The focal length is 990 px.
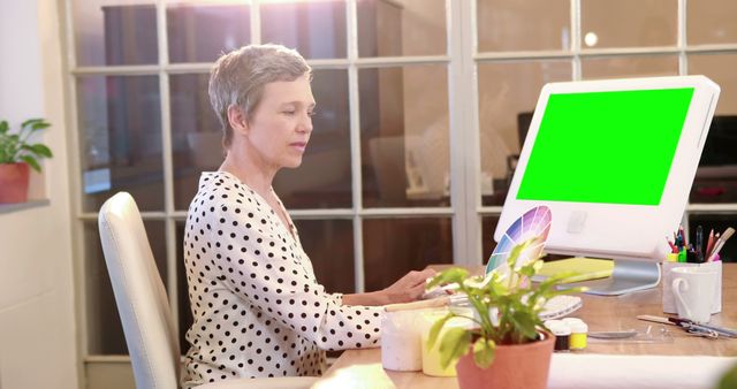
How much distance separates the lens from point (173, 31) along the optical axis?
3400mm

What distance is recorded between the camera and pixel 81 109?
3488 millimetres

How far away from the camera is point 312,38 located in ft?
11.0

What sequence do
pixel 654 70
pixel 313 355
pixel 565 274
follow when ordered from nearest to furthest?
pixel 565 274 → pixel 313 355 → pixel 654 70

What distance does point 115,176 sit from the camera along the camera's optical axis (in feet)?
11.5

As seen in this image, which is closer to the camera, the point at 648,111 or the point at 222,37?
the point at 648,111

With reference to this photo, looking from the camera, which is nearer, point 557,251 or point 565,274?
point 565,274

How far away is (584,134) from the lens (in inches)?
88.5

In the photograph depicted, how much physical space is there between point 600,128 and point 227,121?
0.83 meters

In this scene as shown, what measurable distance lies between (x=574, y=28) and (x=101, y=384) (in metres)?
2.05

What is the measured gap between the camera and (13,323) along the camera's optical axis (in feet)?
10.3

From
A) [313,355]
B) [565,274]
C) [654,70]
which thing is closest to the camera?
[565,274]

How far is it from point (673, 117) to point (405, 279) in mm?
661

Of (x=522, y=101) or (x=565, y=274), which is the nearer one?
(x=565, y=274)

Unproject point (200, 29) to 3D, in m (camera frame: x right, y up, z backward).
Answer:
(-0.57, 0.57, -3.39)

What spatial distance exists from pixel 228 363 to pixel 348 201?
58.2 inches

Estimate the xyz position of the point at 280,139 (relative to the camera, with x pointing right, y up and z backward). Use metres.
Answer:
(-0.18, 0.11, -2.06)

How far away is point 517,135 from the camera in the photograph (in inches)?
129

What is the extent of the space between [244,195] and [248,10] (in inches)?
62.1

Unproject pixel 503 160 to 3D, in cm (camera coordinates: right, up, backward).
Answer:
(45, 11, -329)

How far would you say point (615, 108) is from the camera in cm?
222

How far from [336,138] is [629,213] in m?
1.45

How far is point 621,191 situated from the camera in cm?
212
